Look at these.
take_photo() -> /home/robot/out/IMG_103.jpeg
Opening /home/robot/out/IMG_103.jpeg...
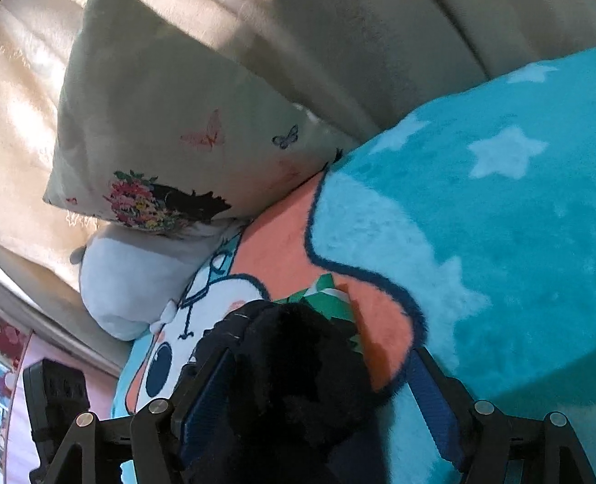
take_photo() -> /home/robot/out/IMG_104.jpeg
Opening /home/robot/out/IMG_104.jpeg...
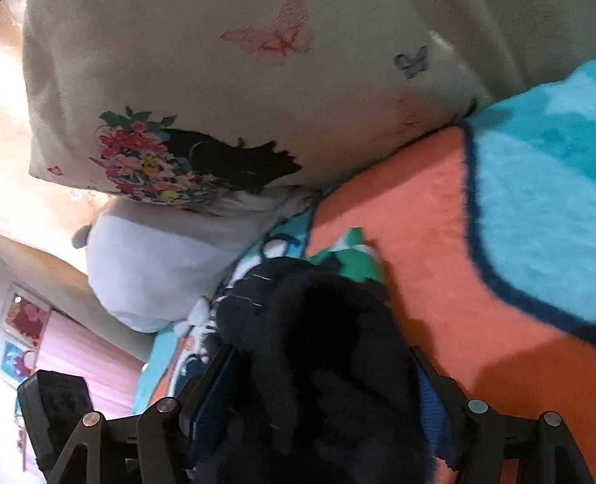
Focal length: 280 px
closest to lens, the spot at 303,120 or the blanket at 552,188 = The blanket at 552,188
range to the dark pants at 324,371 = 9.2 centimetres
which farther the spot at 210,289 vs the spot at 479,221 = The spot at 210,289
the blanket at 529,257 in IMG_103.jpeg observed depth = 9.5 centimetres
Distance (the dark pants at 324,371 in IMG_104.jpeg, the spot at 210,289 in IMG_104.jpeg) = 20.7 centimetres
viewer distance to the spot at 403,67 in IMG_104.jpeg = 11.7 centimetres
